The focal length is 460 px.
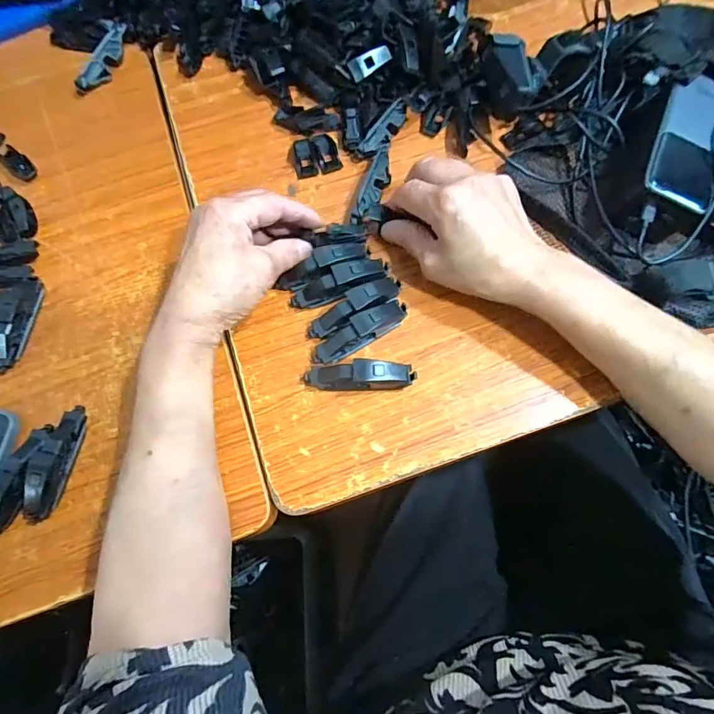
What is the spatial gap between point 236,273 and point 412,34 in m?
0.286

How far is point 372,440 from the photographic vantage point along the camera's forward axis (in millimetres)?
334

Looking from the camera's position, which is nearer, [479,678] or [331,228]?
[479,678]

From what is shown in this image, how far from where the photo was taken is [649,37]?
0.367m

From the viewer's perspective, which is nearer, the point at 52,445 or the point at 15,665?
the point at 52,445

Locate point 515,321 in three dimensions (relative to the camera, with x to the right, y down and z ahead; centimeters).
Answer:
(12.3, -2.7, 35.6)

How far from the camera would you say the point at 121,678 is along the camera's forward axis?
0.770 feet

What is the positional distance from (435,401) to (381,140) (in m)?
0.240

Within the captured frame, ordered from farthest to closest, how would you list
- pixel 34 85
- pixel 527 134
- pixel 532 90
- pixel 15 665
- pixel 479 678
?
pixel 15 665, pixel 34 85, pixel 527 134, pixel 532 90, pixel 479 678

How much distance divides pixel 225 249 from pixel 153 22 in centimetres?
33.6

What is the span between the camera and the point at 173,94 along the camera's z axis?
46.2 cm

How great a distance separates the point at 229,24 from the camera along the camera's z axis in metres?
0.459

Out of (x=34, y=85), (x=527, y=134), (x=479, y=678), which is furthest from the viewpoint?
(x=34, y=85)

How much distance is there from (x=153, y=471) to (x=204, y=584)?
0.074 metres

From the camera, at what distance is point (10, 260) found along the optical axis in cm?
39.6

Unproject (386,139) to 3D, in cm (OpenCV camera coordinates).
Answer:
(2.6, -19.6, 41.5)

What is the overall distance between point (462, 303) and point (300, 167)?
0.195 meters

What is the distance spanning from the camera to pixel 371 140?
40.9 centimetres

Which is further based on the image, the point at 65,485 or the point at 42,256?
the point at 42,256

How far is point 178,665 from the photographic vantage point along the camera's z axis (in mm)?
243

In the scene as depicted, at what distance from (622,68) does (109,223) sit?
461mm

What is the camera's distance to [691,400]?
28.2 centimetres

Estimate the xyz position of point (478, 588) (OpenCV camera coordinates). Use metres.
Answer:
(0.105, 0.200, 0.397)
